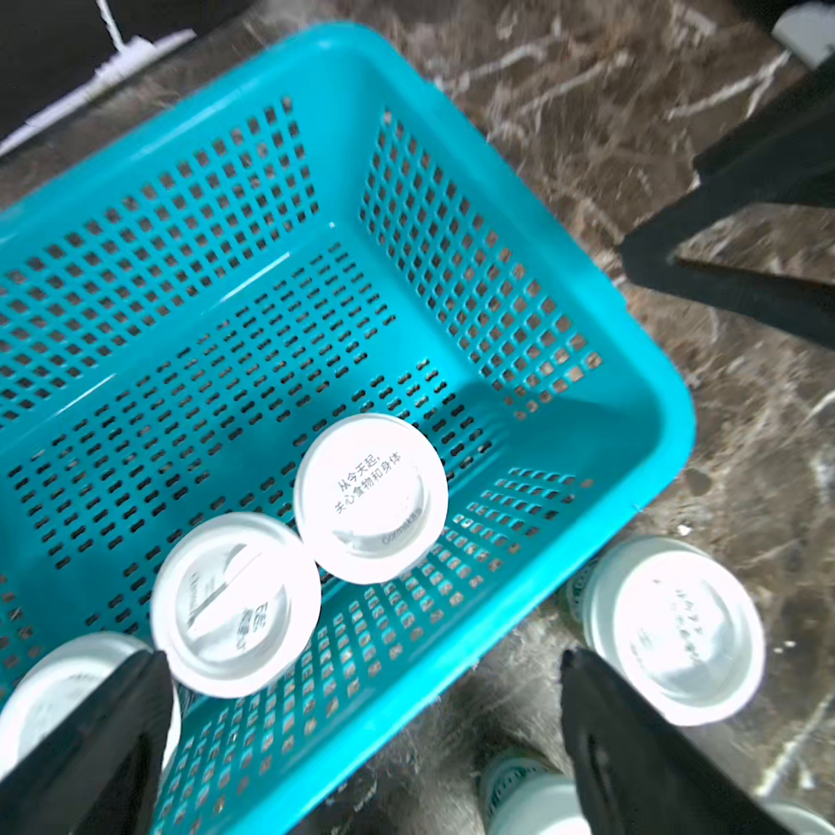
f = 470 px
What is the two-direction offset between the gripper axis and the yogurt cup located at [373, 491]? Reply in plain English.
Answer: To center the yogurt cup located at [373, 491] on the tool axis, the gripper moves 0.004 m right and 0.044 m down.
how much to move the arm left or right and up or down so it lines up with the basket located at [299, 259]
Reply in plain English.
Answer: In the wrist camera view, aligning the jaws with the basket located at [299, 259] takes a move of 0.045 m left and 0.026 m up.
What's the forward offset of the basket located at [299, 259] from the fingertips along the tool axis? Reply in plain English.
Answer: The forward distance from the fingertips along the gripper's axis to the basket located at [299, 259] is 0.271 m.
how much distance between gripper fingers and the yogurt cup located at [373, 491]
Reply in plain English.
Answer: The distance from the fingertips to the yogurt cup located at [373, 491] is 0.124 m.
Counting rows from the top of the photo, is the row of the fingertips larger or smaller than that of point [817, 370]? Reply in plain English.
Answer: The row number is larger for the fingertips.
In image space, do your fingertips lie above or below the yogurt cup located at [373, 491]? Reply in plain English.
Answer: In the photo, the fingertips are below the yogurt cup located at [373, 491].
